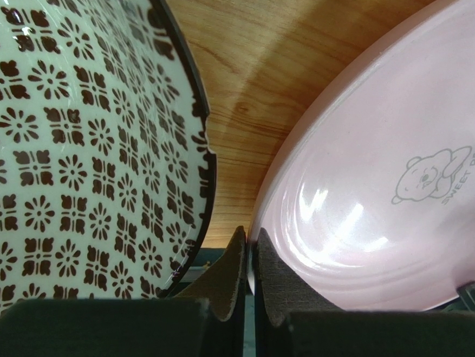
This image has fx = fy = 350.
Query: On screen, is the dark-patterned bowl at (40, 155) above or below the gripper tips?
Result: above
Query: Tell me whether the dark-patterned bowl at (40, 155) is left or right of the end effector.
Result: left
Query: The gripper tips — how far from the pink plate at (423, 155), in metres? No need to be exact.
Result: 0.09m
